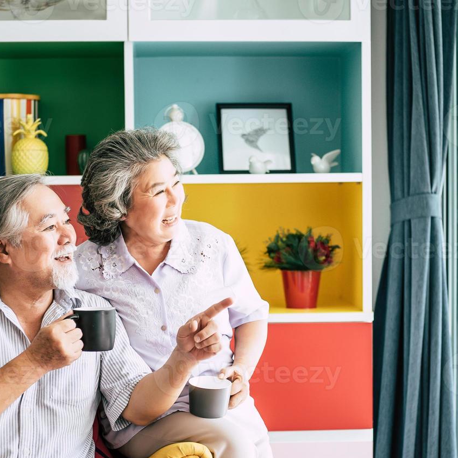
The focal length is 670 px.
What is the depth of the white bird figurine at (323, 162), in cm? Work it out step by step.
Opposite edges: (311, 154), (340, 154)
True size ≈ 10.4 cm
Apparent size = 340 - 311 = 29 px
Depth = focal length × true size / apparent size = 670 × 10.4 / 29 = 240.3 cm
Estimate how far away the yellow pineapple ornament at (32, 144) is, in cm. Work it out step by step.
Opposite edges: (30, 114), (29, 174)
True size ≈ 20.7 cm
Apparent size = √((30 - 29)² + (174 - 114)²) = 60 px
Depth = focal length × true size / apparent size = 670 × 20.7 / 60 = 231.2 cm
